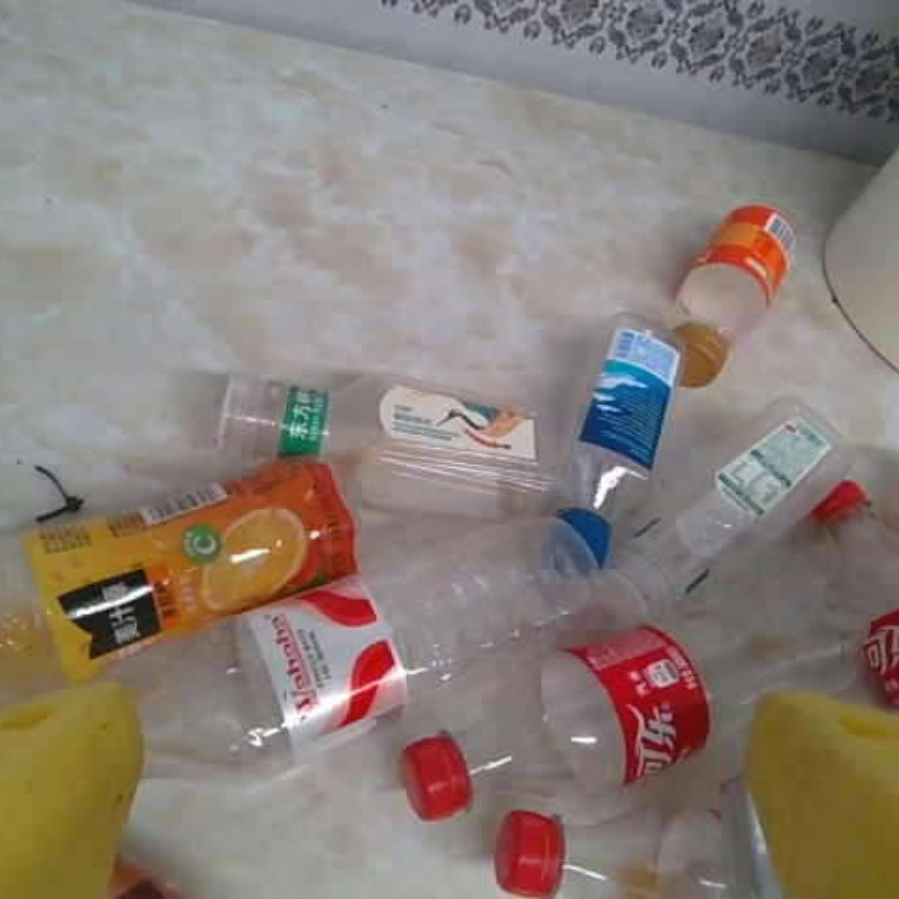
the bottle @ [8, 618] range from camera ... 26.0 cm
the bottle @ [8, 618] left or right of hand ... left
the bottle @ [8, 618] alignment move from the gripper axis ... left 15.5 cm / down 9.5 cm
